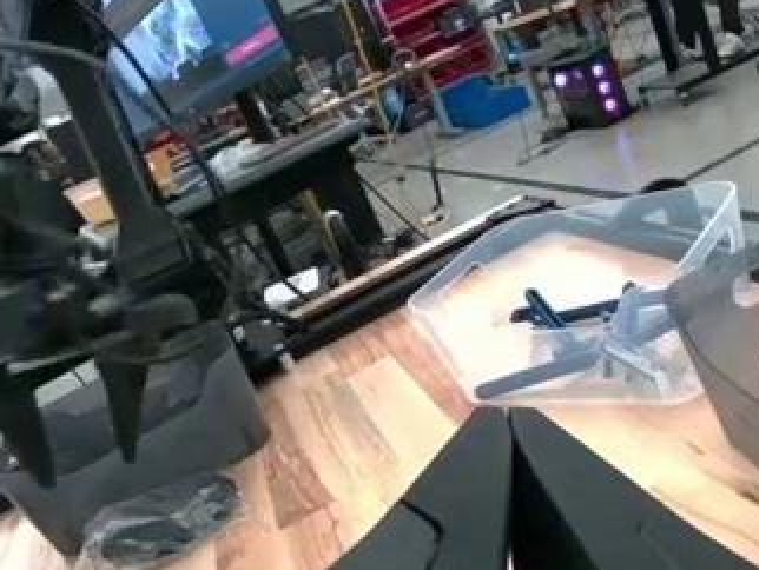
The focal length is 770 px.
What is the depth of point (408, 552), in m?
0.065
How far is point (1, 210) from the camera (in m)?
0.443
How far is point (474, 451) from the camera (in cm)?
8.8
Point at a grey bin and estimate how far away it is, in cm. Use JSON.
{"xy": [206, 429], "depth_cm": 59.3}
